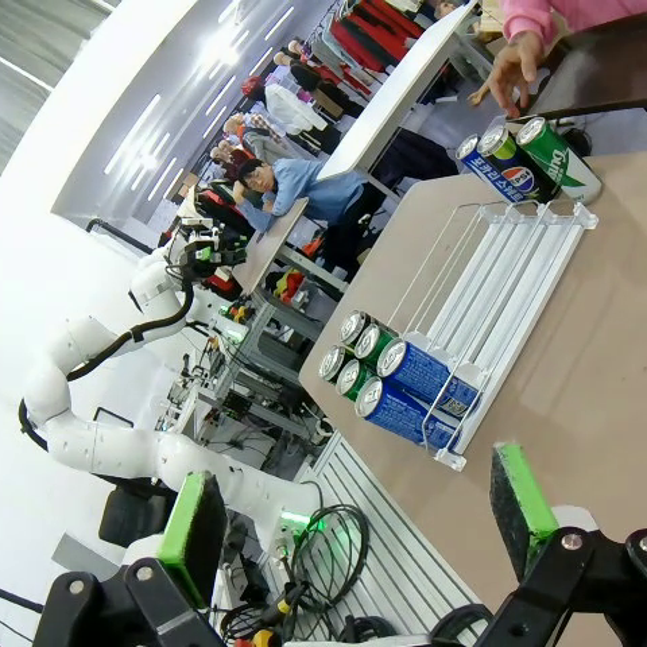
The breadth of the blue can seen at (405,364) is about 50 millimetres.
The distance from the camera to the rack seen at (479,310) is 722 millimetres.
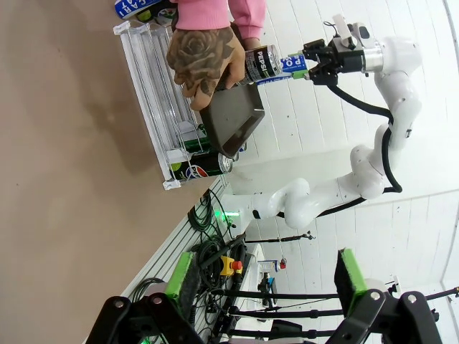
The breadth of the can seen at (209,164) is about 51 millimetres.
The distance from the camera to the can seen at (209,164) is 530 millimetres.
